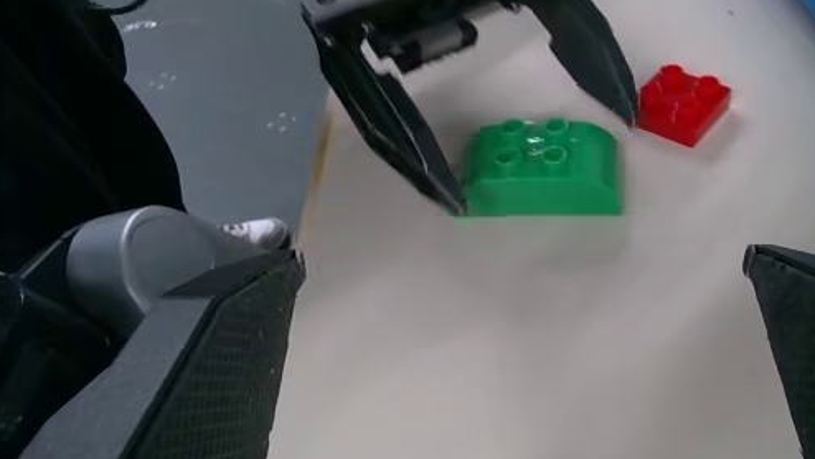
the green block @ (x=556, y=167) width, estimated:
3 cm
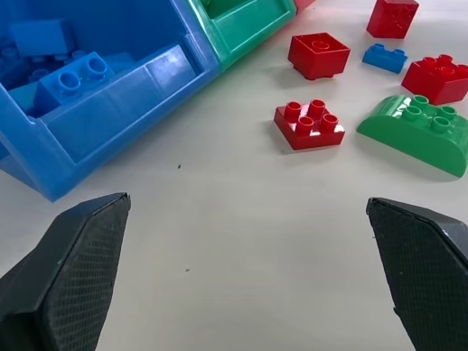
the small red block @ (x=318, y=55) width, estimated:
4 cm
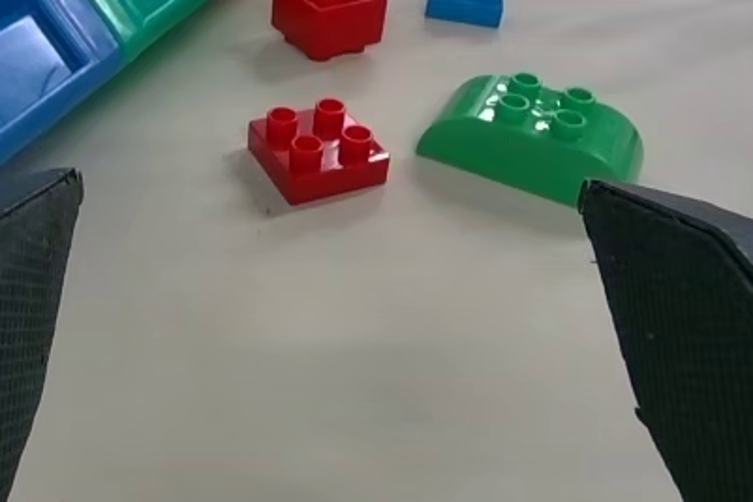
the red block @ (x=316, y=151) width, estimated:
3 cm
